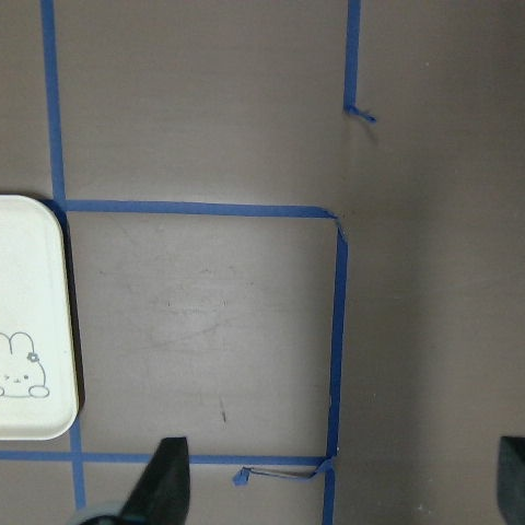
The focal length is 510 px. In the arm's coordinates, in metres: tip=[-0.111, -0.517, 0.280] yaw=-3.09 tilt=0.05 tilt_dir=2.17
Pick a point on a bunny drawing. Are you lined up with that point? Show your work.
Bunny drawing: at (15, 374)
Spot straight below the gripper: (316, 278)
Offset right in the image ≈ -0.272 m
Offset up in the image ≈ -0.083 m
Image right, in the arm's axes = (cos(yaw), sin(yaw)) = (cos(-3.09), sin(-3.09)) = (-0.999, -0.052)
Image up, in the arm's axes = (-sin(yaw), cos(yaw)) = (0.052, -0.999)
Move = offset right * image right + offset up * image up = -0.272 * (-0.999, -0.052) + (-0.083) * (0.052, -0.999) = (0.267, 0.097) m
Goal = tip + move = (-0.111, -0.517) + (0.267, 0.097) = (0.156, -0.420) m
Distance to move = sqrt(0.267^2 + 0.097^2) = 0.284 m
Lined up (within 0.02 m)? 0.284 >= 0.02, so no
